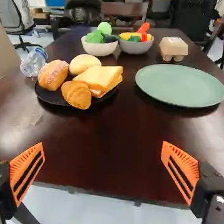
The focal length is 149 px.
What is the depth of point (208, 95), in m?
0.41
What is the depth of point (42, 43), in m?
3.12
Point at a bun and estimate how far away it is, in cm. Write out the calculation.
Position in the image: (83, 63)
Edges: (69, 69), (96, 57)
Apparent size = √((96 − 69)² + (69 − 57)²) = 30 px
Real size ≈ 10.1 cm
Distance = focal length × real size / apparent size = 149 × 10.1 / 30 = 50.2 cm
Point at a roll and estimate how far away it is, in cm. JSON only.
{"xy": [53, 74], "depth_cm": 42.7}
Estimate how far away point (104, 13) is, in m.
1.21
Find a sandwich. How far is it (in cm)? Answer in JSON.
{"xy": [100, 79], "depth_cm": 40.8}
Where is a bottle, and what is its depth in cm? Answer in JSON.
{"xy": [33, 62], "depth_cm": 49.3}
